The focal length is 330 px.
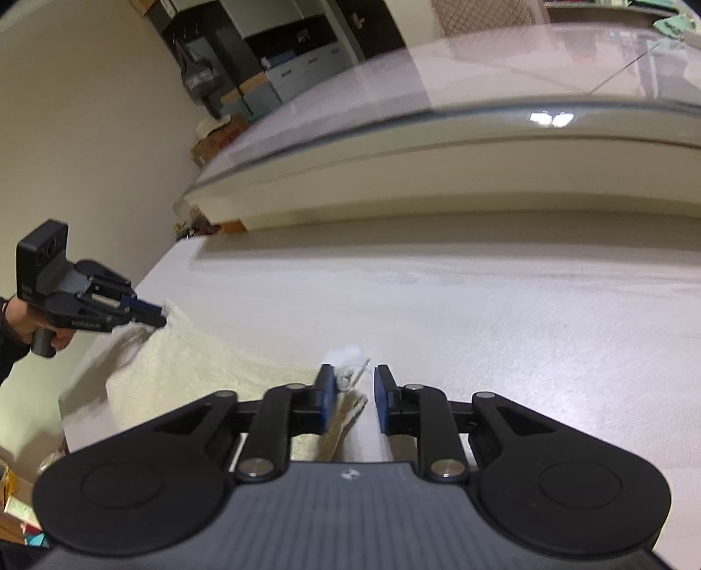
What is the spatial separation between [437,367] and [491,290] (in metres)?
0.063

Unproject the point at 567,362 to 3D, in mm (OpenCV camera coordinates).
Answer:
(111, 34, 141)

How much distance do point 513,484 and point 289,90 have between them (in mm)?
2832

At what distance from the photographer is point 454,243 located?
0.792ft

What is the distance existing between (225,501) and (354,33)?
370.3cm

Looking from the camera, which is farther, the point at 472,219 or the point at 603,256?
the point at 472,219

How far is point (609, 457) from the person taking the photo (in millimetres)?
46

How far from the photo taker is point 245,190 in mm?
367

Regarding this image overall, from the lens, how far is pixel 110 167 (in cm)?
153.9

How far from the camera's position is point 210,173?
0.433m

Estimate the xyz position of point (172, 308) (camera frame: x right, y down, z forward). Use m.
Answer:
(-0.233, 0.012, 0.371)

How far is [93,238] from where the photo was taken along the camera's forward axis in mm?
1529

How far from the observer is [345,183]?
30.0 centimetres

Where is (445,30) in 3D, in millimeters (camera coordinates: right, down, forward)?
(407, -1196, 1047)

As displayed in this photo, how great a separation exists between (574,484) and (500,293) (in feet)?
0.526

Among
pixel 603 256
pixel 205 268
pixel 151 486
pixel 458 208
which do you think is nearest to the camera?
pixel 151 486

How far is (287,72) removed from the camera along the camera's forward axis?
217.3 cm

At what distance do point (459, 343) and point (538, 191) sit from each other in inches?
5.52

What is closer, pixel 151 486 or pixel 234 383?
pixel 151 486

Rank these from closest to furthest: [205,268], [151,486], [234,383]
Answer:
[151,486] → [234,383] → [205,268]

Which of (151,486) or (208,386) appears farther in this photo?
(208,386)

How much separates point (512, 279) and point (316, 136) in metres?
0.220

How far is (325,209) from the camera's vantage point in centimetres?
34.3
